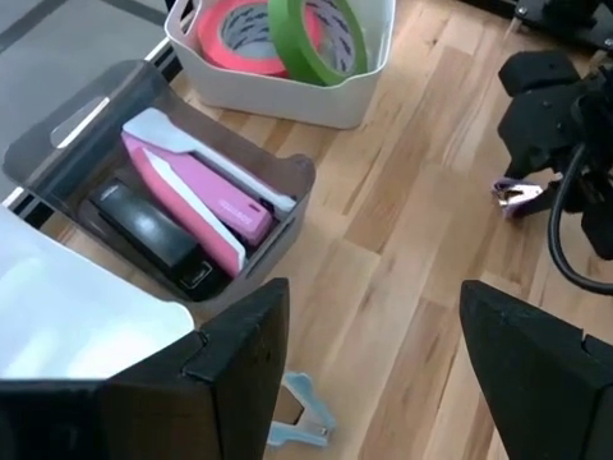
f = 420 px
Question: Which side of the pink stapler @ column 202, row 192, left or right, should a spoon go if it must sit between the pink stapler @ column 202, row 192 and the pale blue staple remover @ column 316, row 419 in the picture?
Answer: right

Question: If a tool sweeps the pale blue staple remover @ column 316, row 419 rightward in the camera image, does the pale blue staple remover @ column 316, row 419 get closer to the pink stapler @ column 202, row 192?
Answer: no

